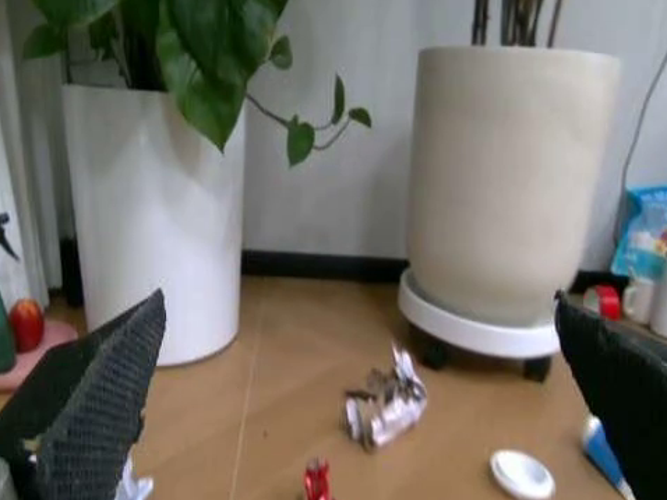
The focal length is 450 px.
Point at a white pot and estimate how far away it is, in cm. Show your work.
Position in the image: (158, 194)
Edge pixels: (77, 225), (240, 225)
Apparent size = 240 − 77 = 163 px
True size ≈ 33.4 cm
Distance = focal length × true size ÷ apparent size = 450 × 33.4 ÷ 163 = 92.2 cm
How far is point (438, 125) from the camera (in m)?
0.94
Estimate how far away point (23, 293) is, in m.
1.00
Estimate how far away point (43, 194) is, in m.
1.14
